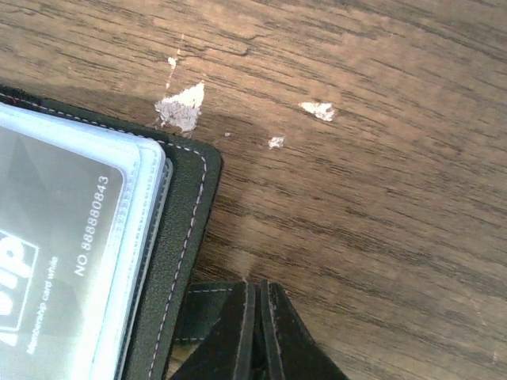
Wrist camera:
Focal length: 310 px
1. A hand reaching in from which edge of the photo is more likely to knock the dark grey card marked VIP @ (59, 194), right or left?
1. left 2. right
1
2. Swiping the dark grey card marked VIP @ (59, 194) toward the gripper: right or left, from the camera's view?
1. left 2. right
2
